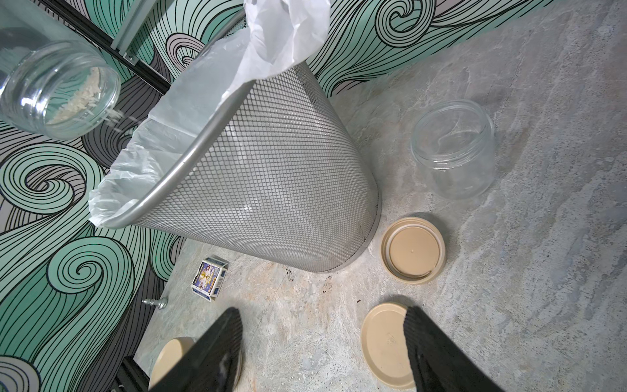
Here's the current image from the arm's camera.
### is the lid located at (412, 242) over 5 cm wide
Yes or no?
yes

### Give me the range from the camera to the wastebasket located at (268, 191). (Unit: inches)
Roughly 7.6 in.

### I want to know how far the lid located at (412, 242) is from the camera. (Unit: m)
That's 0.307 m.

